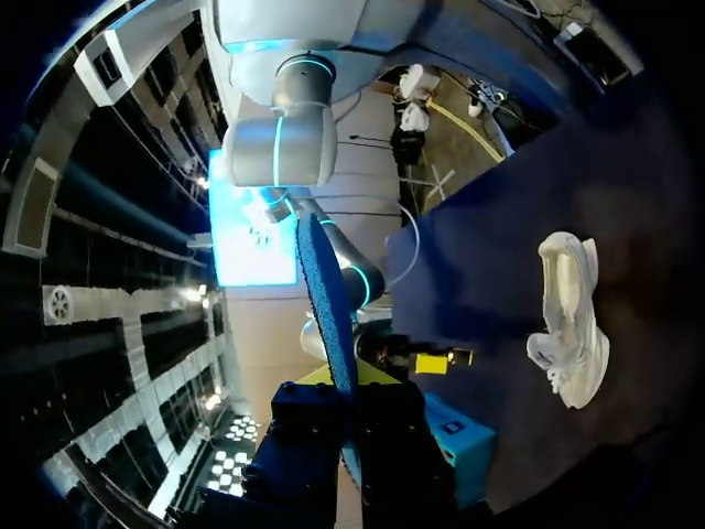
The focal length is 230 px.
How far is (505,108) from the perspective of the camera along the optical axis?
27.47 inches

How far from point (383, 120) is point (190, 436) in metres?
7.82

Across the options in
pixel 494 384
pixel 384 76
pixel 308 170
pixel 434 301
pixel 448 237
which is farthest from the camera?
pixel 384 76

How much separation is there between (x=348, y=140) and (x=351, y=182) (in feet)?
1.61

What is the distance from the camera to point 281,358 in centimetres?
226.4

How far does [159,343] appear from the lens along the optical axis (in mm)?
3703

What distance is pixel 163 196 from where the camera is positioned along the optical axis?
12.289ft

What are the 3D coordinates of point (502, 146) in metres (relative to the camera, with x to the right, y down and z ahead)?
(0.960, -0.782, 1.086)

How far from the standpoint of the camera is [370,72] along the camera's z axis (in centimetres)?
38.6

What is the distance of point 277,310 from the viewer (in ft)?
7.22

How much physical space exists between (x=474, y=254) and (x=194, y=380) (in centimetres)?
682.7

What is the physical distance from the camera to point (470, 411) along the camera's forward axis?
0.50m

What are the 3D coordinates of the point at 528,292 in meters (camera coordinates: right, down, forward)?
(0.357, 0.046, 0.368)

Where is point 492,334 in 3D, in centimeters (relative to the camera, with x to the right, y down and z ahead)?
(33.7, 15.3, 46.4)

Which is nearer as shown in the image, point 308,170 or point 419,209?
point 308,170

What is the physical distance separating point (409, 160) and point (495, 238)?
2.05 m

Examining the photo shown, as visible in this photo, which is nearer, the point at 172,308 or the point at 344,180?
the point at 344,180

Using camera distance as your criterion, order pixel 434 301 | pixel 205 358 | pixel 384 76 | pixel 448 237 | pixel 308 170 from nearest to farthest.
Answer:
pixel 308 170, pixel 448 237, pixel 434 301, pixel 384 76, pixel 205 358

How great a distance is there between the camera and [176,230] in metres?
4.38

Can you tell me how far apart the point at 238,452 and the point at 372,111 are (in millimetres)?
8073

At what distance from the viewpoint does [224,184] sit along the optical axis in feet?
4.53

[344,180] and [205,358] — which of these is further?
[205,358]

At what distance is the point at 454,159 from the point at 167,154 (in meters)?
5.72
